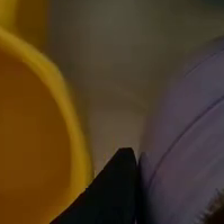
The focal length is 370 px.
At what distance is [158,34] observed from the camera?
7.77 inches

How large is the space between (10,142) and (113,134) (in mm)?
55

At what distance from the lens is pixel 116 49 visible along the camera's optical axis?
0.198 m

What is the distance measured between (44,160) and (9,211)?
0.028 m

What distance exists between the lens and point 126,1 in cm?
19.5

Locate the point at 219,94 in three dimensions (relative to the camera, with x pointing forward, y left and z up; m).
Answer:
(0.082, -0.024, 0.004)

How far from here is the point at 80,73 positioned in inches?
7.80

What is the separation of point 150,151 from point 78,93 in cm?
11.1

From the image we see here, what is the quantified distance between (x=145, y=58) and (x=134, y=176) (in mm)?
122

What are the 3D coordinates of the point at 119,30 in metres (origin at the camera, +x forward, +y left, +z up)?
(0.197, -0.004, 0.044)

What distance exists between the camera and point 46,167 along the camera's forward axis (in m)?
0.180

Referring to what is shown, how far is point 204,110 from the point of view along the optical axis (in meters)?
0.082

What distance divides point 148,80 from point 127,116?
0.074 ft

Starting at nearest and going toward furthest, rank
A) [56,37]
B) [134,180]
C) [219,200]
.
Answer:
1. [219,200]
2. [134,180]
3. [56,37]

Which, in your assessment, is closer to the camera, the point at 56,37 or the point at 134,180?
the point at 134,180

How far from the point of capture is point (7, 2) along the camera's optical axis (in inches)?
4.21

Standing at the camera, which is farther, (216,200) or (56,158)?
(56,158)

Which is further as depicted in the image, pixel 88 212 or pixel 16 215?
pixel 16 215

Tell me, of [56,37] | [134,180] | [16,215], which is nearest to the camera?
[134,180]

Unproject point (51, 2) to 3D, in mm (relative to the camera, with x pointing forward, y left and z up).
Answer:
(194, 33, 58)

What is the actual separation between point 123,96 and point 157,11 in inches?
1.94

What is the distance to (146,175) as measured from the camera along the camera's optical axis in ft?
0.286

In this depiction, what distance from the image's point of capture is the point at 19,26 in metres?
0.112
